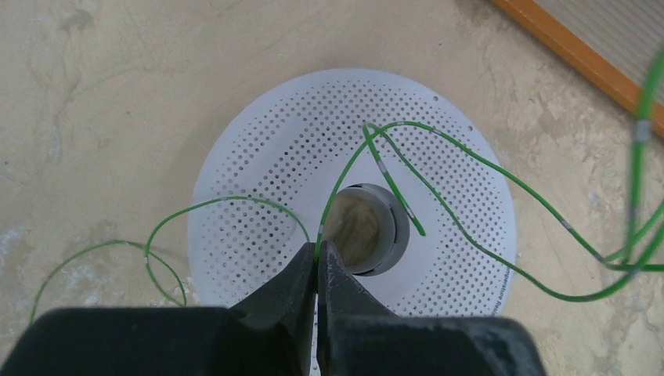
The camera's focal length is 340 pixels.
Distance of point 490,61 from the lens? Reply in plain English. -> The distance between the lens and point 490,61 is 30.7 cm.
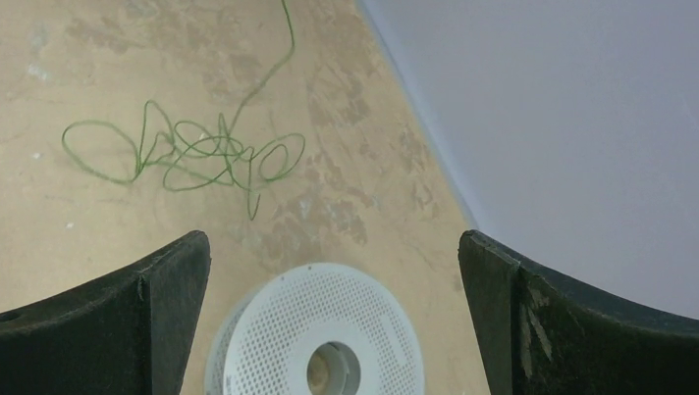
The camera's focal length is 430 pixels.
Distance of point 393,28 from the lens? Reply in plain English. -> The distance between the lens and point 393,28 is 68.7 cm.
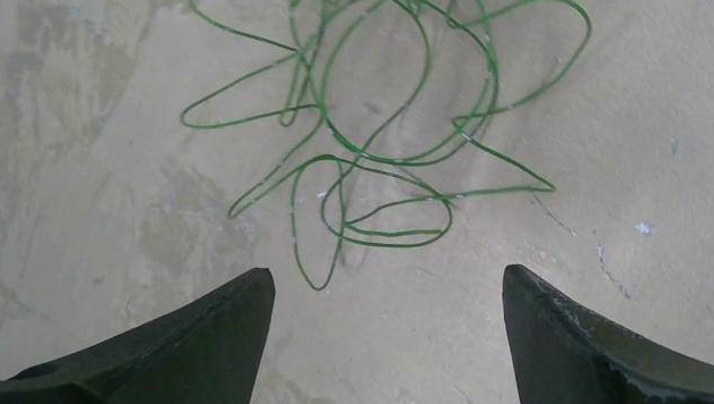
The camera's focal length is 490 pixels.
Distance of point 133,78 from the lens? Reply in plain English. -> The distance between the lens and point 133,78 is 31.0 cm.
